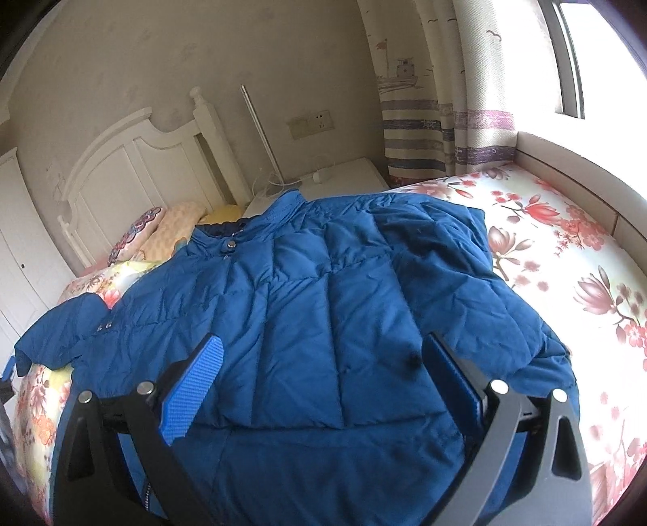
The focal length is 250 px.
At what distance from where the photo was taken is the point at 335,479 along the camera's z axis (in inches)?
3.35

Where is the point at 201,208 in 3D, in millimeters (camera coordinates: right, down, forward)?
(-553, -263, 1022)

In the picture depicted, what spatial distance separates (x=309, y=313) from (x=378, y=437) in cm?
9.2

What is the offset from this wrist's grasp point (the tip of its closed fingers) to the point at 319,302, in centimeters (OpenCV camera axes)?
(-0.4, -1.2, 4.3)

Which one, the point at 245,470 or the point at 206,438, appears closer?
the point at 245,470

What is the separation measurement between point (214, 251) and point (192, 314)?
0.138 metres

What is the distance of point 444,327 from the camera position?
0.124m

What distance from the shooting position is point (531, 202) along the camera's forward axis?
0.731 ft

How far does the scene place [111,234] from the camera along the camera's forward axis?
3.674 ft

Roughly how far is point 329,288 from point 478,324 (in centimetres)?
10.6

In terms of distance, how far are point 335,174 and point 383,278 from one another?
2.623ft

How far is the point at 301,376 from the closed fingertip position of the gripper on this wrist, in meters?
0.030

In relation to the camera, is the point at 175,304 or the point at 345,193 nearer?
the point at 175,304

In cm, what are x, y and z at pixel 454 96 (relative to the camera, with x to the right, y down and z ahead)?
(20.0, -26.0, 27.6)

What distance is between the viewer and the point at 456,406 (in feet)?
0.233

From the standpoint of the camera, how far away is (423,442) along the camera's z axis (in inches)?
3.45

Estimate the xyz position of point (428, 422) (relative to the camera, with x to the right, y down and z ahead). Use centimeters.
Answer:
(5.0, 7.4, 9.5)

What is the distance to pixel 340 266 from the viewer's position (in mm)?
195

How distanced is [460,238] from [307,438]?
0.160 meters

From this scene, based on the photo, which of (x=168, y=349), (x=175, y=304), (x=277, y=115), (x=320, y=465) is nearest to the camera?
(x=320, y=465)

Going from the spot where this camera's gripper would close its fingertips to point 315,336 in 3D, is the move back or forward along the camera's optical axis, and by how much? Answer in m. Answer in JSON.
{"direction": "forward", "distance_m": 0.022}

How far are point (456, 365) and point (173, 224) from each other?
1060mm

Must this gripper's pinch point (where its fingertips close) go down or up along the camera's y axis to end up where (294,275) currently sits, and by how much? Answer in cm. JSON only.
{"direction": "up", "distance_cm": 2.9}

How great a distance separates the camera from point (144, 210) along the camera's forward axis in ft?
3.429

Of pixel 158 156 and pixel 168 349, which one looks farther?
pixel 158 156

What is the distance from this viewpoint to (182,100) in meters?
0.763

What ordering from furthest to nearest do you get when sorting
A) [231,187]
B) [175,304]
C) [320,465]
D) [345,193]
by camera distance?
[231,187]
[345,193]
[175,304]
[320,465]
